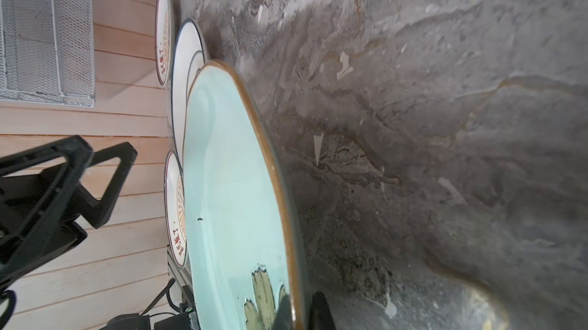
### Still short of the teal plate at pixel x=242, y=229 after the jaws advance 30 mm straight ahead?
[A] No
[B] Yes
B

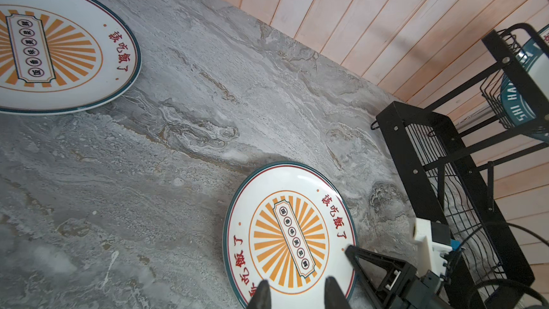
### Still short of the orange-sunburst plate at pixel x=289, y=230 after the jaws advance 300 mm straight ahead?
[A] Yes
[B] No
B

